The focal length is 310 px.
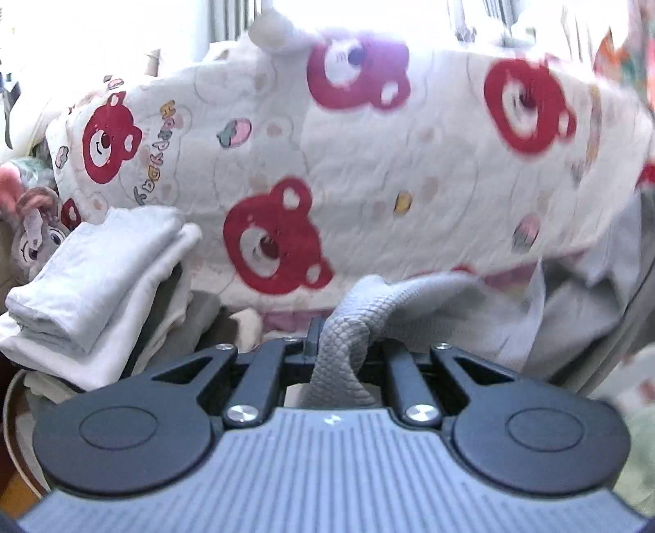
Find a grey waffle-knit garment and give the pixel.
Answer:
[442,295]

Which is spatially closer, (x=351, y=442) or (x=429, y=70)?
(x=351, y=442)

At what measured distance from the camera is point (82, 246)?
30.7cm

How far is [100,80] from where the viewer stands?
833mm

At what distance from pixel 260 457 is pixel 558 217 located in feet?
2.325

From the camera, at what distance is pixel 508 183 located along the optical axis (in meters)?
0.523

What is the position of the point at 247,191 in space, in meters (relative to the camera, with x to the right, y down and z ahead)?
(-0.163, -0.121, 0.574)

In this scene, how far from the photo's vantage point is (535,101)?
1.528 ft

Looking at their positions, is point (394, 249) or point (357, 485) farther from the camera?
point (394, 249)

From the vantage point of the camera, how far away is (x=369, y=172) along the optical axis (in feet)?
1.779

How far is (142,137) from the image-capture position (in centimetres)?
56.9

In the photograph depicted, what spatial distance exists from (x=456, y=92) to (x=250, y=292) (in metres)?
0.587

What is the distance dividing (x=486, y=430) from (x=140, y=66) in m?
1.768

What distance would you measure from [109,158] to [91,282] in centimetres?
51.6

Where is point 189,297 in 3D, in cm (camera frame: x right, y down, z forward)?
(-23.0, 7.2, 45.9)

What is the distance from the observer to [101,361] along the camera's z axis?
0.724 ft

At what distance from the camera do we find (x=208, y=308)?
469 mm

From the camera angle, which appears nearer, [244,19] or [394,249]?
[394,249]

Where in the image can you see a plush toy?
(37, 238)
